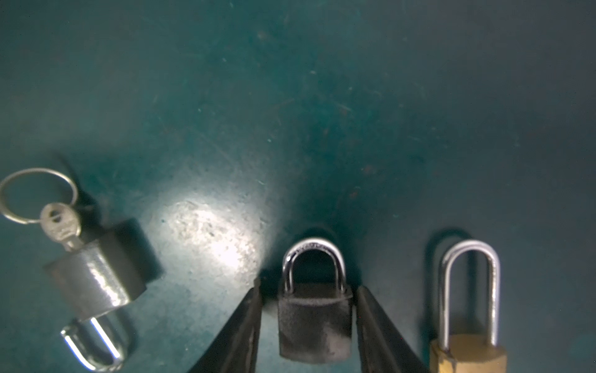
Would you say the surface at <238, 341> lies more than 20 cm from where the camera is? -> no
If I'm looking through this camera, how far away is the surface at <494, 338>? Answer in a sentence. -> The distance between the lens and the surface at <494, 338> is 9.6 cm.
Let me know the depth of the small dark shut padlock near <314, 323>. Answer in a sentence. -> The image puts the small dark shut padlock near <314, 323> at a depth of 8.7 cm.
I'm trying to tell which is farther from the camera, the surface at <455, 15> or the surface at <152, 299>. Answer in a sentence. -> Of the surface at <455, 15> and the surface at <152, 299>, the one with the larger depth is the surface at <152, 299>.
